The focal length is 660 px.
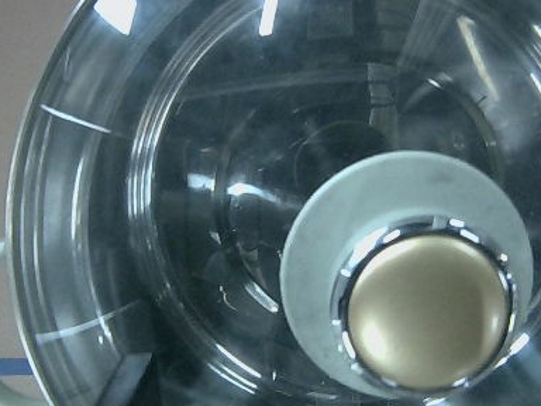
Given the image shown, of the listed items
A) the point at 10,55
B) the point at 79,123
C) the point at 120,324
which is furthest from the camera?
the point at 10,55

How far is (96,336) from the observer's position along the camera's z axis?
9.06 inches

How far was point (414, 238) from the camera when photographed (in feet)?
0.486

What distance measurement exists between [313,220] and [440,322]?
4.1 cm

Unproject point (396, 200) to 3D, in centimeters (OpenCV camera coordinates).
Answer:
(3.0, -0.1, 15.7)

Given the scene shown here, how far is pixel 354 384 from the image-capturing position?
174 mm

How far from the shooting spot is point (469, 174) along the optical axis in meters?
0.163

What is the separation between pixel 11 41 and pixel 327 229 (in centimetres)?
23.8

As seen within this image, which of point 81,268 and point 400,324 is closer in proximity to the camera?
point 400,324

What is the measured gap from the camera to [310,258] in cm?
17.0

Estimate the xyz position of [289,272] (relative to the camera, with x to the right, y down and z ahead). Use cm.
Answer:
(0.5, 1.9, 17.6)

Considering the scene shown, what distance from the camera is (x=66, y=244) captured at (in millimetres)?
223

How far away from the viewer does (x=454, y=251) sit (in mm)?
148

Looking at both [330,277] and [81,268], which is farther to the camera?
[81,268]

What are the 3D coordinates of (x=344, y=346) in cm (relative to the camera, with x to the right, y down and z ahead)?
(1.7, 3.4, 15.4)

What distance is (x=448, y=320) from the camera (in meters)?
0.150

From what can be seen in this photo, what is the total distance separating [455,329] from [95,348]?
13.1cm

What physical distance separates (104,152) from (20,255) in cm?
4.3

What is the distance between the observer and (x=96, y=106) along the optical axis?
219mm

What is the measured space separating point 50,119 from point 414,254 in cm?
12.6

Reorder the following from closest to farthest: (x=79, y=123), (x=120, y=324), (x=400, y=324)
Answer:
(x=400, y=324), (x=79, y=123), (x=120, y=324)

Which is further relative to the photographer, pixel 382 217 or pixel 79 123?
pixel 79 123
